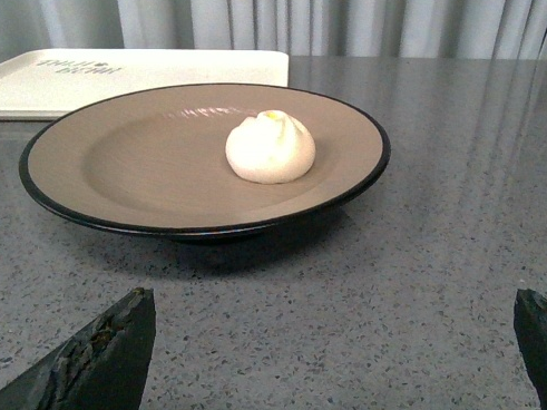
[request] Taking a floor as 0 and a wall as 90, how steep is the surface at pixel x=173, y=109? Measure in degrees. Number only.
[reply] 36
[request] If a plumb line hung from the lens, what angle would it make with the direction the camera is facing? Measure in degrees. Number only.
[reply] 60
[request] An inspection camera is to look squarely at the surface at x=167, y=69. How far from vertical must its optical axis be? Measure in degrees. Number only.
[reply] 3
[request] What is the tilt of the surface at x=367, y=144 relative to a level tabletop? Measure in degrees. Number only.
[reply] 23
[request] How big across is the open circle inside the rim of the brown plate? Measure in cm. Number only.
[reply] 20.1
